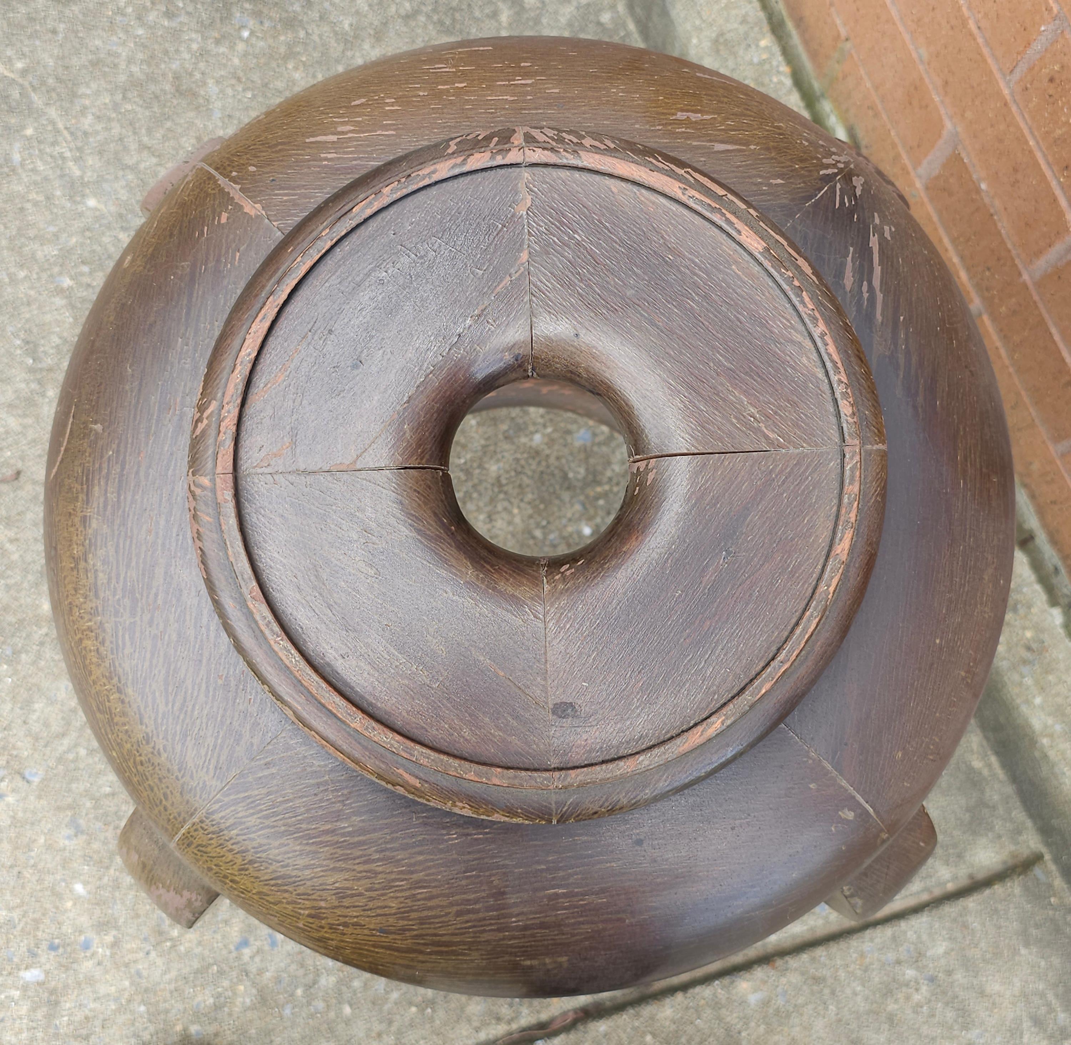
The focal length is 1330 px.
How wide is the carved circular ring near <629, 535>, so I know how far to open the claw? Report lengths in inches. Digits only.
10.1
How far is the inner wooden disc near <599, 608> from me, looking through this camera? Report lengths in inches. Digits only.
19.5
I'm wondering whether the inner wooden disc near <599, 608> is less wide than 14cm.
No.
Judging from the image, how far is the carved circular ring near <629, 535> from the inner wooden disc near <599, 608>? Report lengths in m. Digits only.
0.030
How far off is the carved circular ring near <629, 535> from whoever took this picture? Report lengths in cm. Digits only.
50.1
